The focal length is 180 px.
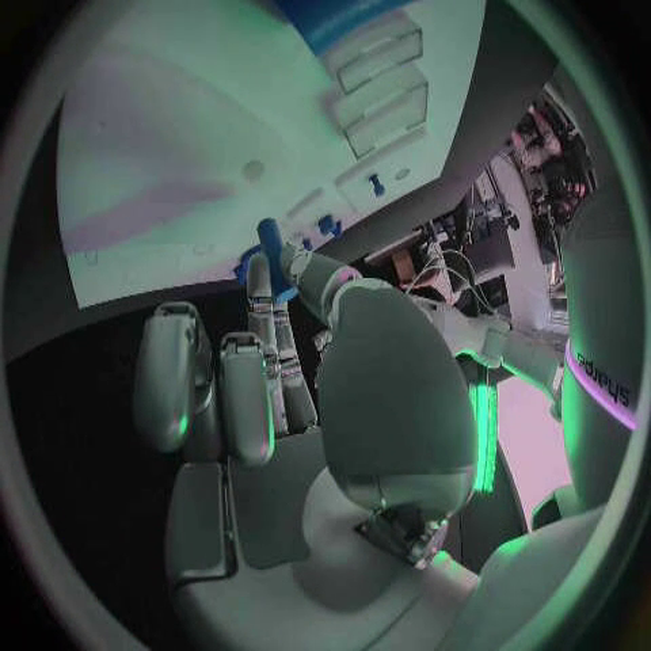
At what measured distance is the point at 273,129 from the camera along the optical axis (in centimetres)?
9.4

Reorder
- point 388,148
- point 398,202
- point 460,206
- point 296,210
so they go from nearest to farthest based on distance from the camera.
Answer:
point 388,148 → point 296,210 → point 398,202 → point 460,206

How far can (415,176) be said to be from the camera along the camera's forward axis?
0.224 meters

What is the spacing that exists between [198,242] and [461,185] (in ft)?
1.797

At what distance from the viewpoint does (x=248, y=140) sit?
9.3cm

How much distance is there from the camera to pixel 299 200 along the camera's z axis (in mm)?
188

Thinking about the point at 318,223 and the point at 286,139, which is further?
the point at 318,223

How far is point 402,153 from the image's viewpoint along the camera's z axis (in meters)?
0.160

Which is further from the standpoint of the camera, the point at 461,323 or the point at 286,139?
the point at 461,323

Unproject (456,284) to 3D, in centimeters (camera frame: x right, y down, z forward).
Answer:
(110.3, -26.8, 122.9)

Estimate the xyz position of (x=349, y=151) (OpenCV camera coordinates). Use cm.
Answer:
(2.7, -13.2, 14.2)

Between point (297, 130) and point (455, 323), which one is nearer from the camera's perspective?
point (297, 130)

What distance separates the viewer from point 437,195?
0.349 metres

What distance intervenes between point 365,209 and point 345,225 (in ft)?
0.153

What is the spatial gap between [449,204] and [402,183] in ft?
1.245

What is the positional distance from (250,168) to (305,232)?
161 mm

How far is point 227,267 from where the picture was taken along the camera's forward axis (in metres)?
0.257

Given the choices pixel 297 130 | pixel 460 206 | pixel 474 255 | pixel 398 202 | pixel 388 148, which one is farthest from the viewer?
pixel 474 255

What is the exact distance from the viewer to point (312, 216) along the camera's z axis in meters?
0.235

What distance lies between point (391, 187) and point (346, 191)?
0.279 feet

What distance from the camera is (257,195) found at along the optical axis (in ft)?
0.494

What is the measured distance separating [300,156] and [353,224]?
22.6 centimetres

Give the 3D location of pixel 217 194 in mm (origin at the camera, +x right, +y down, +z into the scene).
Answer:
(-85, -86, 122)
